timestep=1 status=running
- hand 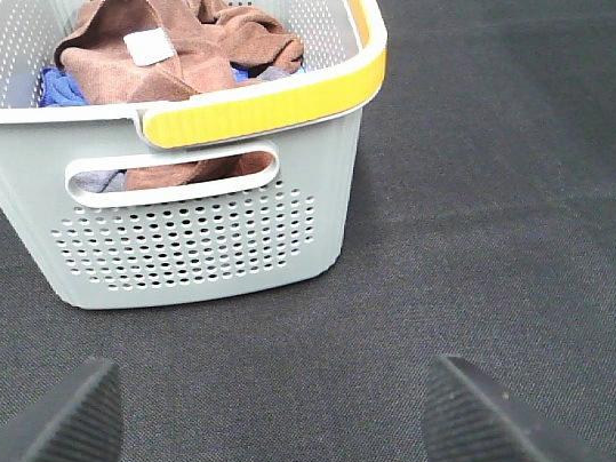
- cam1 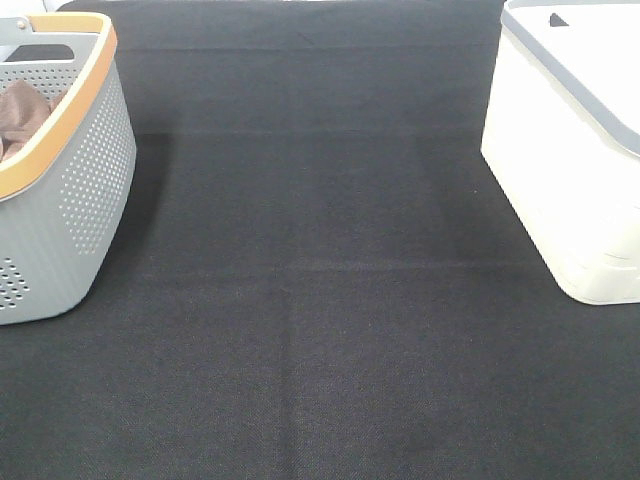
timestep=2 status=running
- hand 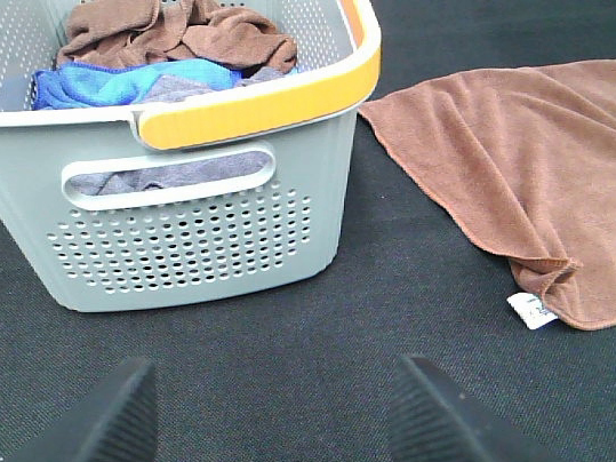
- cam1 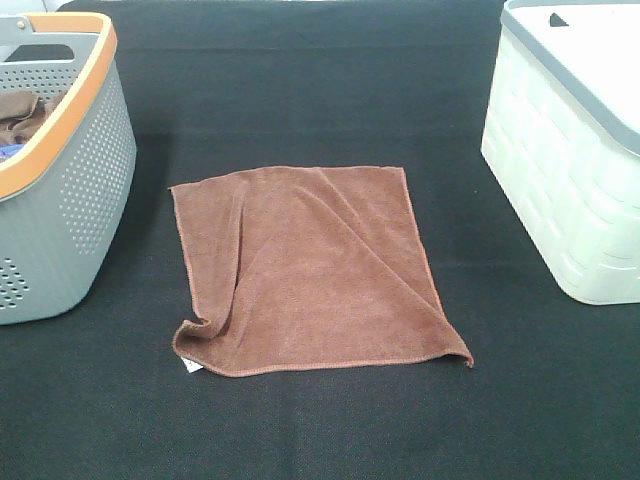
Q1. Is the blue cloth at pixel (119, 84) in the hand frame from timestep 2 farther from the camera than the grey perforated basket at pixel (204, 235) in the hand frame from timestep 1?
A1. yep

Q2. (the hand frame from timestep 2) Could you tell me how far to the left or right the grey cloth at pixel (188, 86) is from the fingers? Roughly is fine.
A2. left by 64 millimeters

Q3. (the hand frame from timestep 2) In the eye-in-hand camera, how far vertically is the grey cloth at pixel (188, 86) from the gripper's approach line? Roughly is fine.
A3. up by 32 millimeters

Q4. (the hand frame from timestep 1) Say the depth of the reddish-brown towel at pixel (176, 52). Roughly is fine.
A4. 503 millimeters

